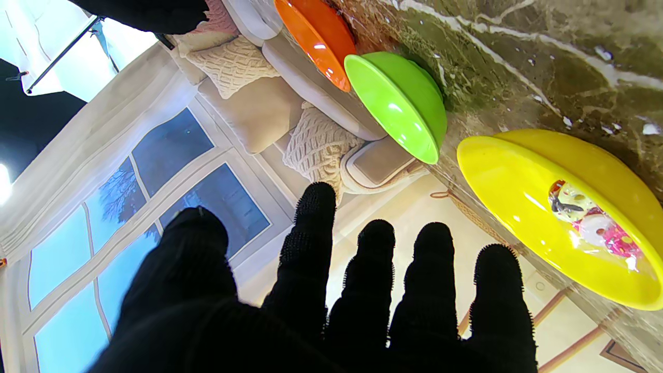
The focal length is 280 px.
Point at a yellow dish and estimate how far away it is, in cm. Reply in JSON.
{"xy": [523, 154], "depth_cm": 15.2}
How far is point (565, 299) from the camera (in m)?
0.497
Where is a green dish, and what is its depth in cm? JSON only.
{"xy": [397, 89], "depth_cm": 24.5}
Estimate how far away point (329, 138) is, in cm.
67.2
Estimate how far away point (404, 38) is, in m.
0.267
